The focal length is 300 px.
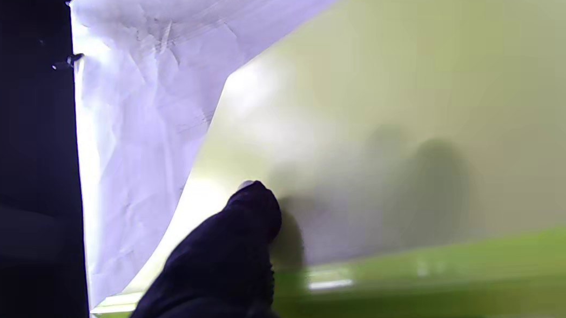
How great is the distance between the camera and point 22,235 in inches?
77.25

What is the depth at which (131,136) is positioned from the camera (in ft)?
2.525

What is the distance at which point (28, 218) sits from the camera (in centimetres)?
203.7

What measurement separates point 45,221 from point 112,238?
191.4 centimetres

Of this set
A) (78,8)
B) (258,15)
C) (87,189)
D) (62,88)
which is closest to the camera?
(258,15)

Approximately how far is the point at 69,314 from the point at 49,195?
882 mm

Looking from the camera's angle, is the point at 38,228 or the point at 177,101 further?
the point at 38,228

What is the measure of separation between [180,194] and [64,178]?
226.3 centimetres

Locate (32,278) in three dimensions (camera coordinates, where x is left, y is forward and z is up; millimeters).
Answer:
(1654, 1925, -792)

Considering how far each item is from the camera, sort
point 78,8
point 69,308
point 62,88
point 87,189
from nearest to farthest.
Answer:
1. point 87,189
2. point 78,8
3. point 69,308
4. point 62,88

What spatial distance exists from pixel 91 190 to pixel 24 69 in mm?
2461

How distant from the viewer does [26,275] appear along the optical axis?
6.254 ft

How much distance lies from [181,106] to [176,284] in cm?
71.2

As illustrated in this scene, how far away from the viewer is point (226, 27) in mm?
732

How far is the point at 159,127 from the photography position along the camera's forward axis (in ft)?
2.416

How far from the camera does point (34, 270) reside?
1.952 m

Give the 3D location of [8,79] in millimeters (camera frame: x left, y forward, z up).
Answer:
(2132, 2346, 619)

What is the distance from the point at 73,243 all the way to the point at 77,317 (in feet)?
1.735

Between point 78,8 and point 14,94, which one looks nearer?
point 78,8

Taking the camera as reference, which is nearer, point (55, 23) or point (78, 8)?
point (78, 8)

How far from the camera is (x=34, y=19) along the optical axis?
2743mm

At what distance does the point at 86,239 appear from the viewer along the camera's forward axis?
766mm

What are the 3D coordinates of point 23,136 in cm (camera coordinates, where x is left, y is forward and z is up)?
(196.5, 227.0, 17.0)
